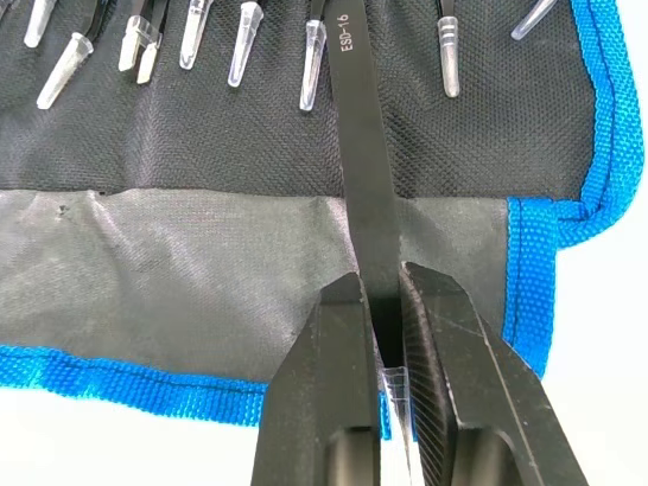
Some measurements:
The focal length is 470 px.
Operator: Tell me the distance from the camera to the spot at pixel (521,130). Answer in cm. Format: JSON
Robot: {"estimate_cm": 11.5}
Operator: Quick one: depth of the spot at pixel (234,261) (cm)? Format: JSON
Robot: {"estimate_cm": 11.3}
Operator: does the camera sit more than 7 cm from the spot at pixel (583,317)
Format: JSON
Robot: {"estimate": true}
Operator: Taking depth into account, what's the distance between the spot at pixel (366,76) and the spot at pixel (234,261) (cm)? Format: JSON
Robot: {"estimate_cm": 5.3}
Operator: The spot at pixel (106,298): less than 20 cm from camera? Format: JSON
Robot: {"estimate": true}
Operator: the depth at the spot at pixel (366,76) (cm)? Format: JSON
Robot: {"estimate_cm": 10.5}
Operator: I want to know how far the spot at pixel (557,305) is from the camera. Answer in cm. Format: JSON
Robot: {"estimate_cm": 11.4}
Operator: I need the actual distance from the spot at pixel (106,298) to the spot at pixel (324,168), not the on-screen one. Answer in cm. Format: JSON
Robot: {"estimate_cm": 6.2}
